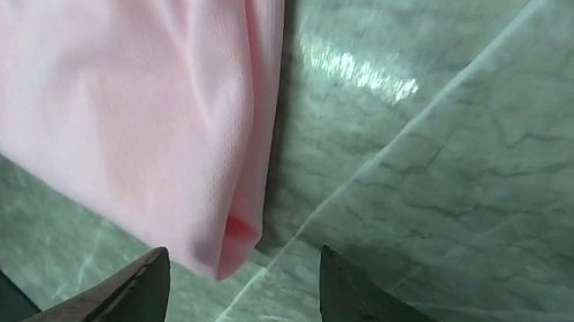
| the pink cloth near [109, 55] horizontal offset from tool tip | 4.8 centimeters to the left |
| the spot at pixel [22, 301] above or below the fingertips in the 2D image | below |
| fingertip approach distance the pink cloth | 5.9 centimeters |
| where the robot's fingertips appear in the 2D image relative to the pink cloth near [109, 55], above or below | below |
